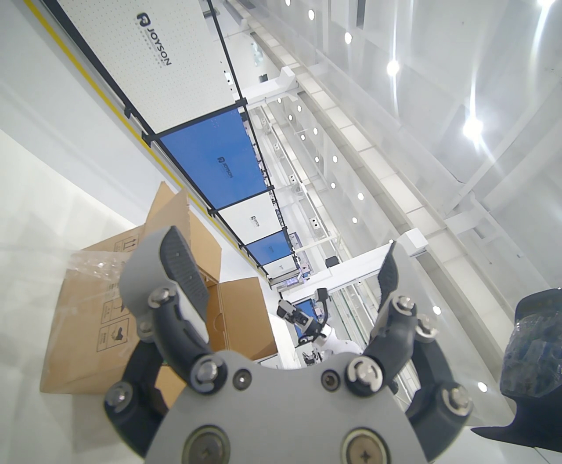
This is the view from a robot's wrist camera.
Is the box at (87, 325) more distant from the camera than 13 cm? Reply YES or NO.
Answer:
YES
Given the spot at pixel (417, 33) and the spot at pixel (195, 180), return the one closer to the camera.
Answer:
the spot at pixel (195, 180)
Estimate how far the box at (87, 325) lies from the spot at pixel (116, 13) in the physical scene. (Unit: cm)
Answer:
about 234 cm
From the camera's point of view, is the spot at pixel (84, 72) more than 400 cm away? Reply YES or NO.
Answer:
NO
